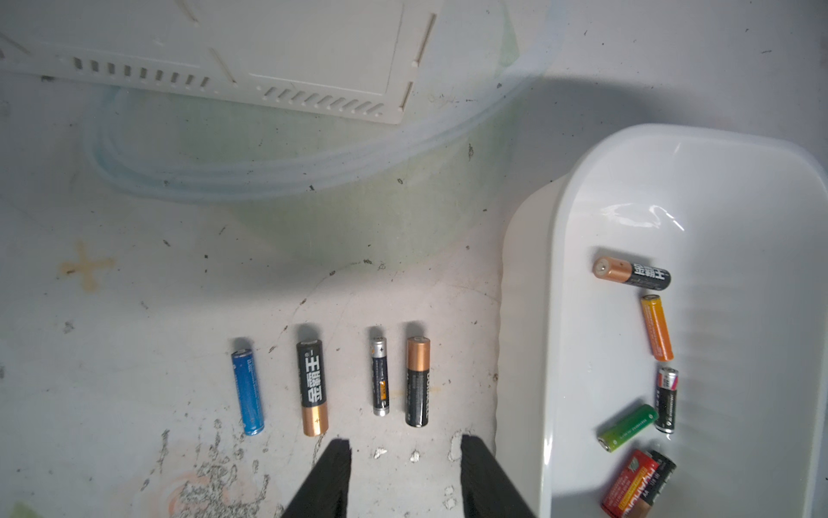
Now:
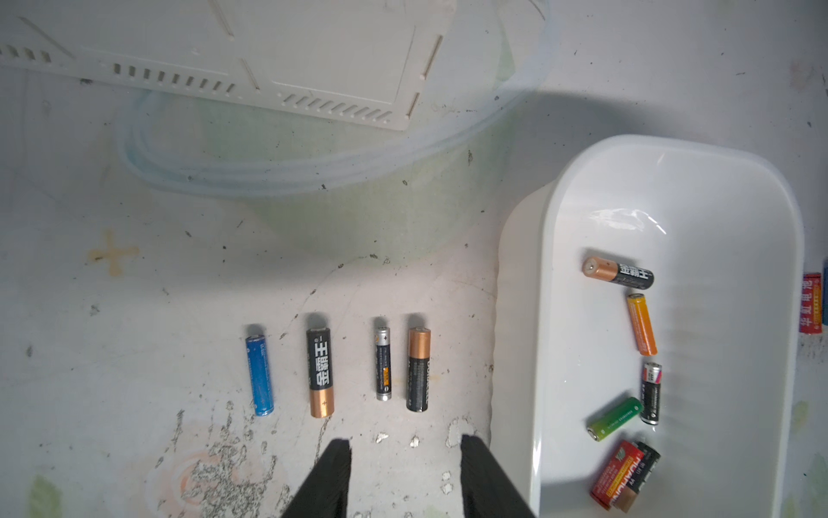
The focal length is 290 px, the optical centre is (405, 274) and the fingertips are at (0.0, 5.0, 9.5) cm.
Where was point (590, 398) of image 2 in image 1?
[600, 406]
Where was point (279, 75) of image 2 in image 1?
[256, 66]
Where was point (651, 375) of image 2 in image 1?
[666, 381]
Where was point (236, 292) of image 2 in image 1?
[220, 304]
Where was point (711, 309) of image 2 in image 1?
[733, 311]
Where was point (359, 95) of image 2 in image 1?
[347, 86]
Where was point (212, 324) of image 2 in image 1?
[196, 339]
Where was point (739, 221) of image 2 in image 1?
[766, 217]
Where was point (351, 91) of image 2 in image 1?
[337, 82]
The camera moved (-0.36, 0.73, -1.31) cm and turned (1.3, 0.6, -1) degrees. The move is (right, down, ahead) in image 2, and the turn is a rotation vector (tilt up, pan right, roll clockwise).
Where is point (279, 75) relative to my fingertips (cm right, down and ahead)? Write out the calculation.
Match in image 1: (256, 66)
Lens distortion: small
Without the rotation = (256, 66) rotated by (-1.3, -0.6, 1) degrees = (258, 72)
Disparity in x = 258 - 279 = -21 px
Pixels from centre = 258 - 405 = -147 px
Depth = (focal length * move right - pixels from centre * move ahead) / disparity = (290 * (-0.36) - (-147) * (-1.31)) / (-21) = (-104.4 - 192.57) / (-21) = -296.97 / (-21) = 14.1 cm
Right of the camera ~ -6.1 cm
Down from the camera ~ -9.1 cm
Offset = (right, down, depth) - fingertips = (-6.1, -9.1, 14.1) - (0.0, 5.0, 9.5) = (-6.1, -14.1, 4.6) cm
If I closed now, would that point be between the fingertips? no
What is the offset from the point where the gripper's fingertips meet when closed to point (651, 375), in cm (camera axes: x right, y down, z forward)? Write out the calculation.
Match in image 1: (666, 381)
Lens distortion: small
Without the rotation = (666, 381) rotated by (-1.3, -0.6, 1) degrees = (661, 392)
Disparity in y = 392 - 375 = 17 px
Pixels from centre = 392 - 274 = 118 px
Depth = (focal length * move down - pixels from centre * move ahead) / disparity = (290 * 0.73 - 118 * (-1.31)) / 17 = (211.7 - (-154.58)) / 17 = 366.28 / 17 = 21.5 cm
Right of the camera ~ 18.2 cm
Down from the camera ~ 7.0 cm
Offset = (right, down, depth) - fingertips = (18.2, 7.0, 21.5) - (0.0, 5.0, 9.5) = (18.2, 2.0, 12.0) cm
If I closed now, would that point be between the fingertips? no
